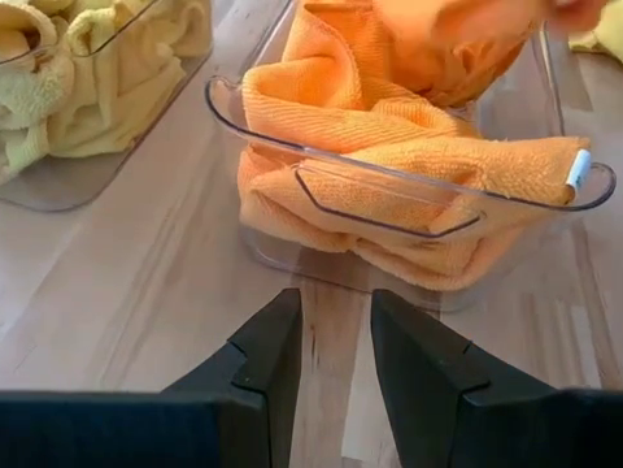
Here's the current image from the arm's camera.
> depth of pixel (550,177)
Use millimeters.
145 millimeters
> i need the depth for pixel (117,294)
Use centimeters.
23.4 centimeters
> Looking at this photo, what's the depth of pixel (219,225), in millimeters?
270 millimeters
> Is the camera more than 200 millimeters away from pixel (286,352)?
Nope
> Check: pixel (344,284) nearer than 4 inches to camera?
Nope
